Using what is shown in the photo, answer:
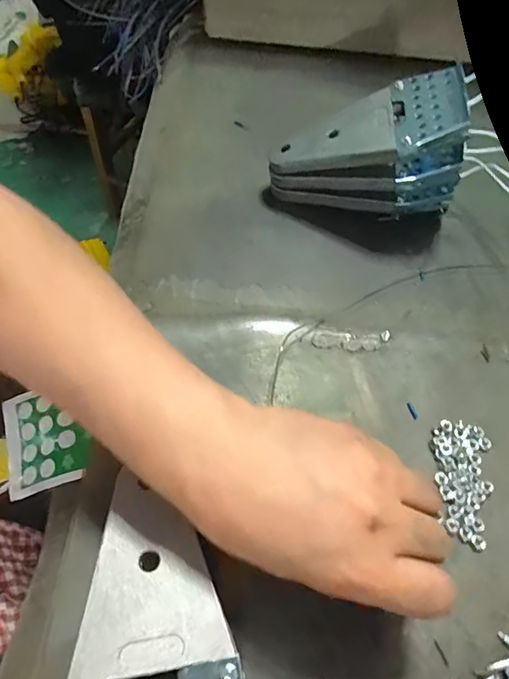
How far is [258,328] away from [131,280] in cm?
9.8

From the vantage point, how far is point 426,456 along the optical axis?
0.897 ft

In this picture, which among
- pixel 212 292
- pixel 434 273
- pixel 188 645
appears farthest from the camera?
pixel 434 273

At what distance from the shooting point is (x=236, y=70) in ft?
1.586

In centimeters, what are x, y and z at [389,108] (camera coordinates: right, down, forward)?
(10.0, -17.0, 34.1)

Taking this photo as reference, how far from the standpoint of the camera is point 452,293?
34.7 cm

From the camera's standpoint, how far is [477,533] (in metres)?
0.250

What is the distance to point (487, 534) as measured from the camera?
0.251m

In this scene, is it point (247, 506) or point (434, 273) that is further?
point (434, 273)

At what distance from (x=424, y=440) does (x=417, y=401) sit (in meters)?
0.025

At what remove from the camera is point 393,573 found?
174mm

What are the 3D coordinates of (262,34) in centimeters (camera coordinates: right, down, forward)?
(1.0, -37.4, 56.8)

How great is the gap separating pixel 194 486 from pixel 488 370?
0.225m

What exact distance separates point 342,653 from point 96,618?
11.4cm

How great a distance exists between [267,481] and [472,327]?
0.723ft

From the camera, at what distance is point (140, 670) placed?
0.187m

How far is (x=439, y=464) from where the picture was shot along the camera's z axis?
271mm

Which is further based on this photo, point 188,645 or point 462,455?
point 462,455

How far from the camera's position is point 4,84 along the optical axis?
2370mm

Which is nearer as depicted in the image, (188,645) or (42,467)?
(188,645)

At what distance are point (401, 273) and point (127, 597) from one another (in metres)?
0.280

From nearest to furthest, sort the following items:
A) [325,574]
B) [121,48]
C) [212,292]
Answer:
[325,574] → [212,292] → [121,48]

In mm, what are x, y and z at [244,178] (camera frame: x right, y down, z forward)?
(-8, -139, 397)
